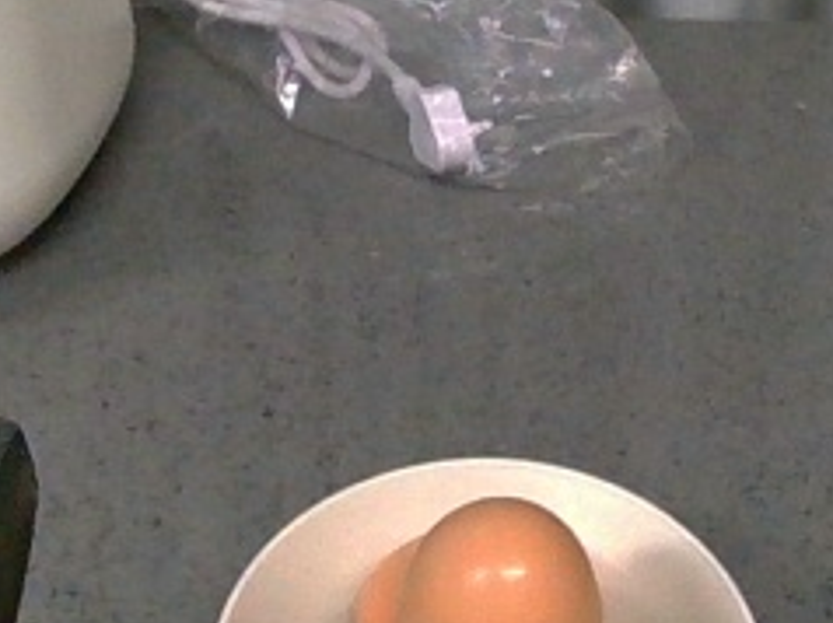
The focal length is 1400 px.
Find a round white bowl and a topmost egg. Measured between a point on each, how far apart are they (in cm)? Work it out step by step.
Round white bowl: at (288, 621), depth ≈ 32.3 cm
Topmost egg: at (505, 596), depth ≈ 27.5 cm
Offset across the image ≈ 5.3 cm
Depth offset = 32.3 − 27.5 = 4.8 cm
Distance = √(offset across the image² + depth offset²) = √(5.3² + 4.8²) = 7.2 cm
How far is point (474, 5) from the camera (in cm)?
57.3
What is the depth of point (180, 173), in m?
0.549
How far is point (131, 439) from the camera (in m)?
0.419
